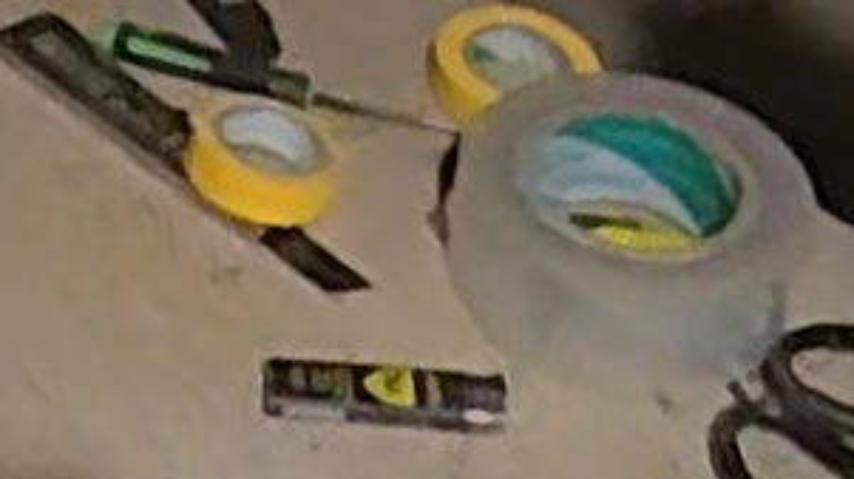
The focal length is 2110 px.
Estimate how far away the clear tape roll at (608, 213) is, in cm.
76.5
